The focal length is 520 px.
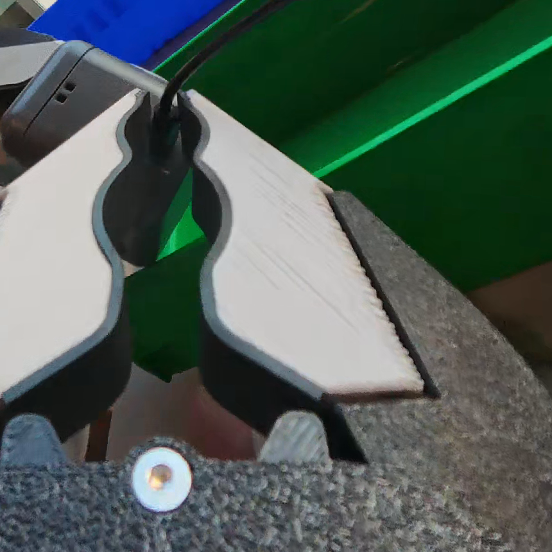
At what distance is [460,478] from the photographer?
68mm

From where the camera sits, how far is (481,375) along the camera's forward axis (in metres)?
0.078

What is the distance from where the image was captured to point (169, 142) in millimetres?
144

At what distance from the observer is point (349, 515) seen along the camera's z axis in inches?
2.31

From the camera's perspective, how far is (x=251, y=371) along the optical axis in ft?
0.244

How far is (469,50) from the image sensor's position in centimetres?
32.5

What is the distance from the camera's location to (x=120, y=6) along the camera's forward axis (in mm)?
422

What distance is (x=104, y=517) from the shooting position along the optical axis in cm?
5.3

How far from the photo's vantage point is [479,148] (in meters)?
0.179
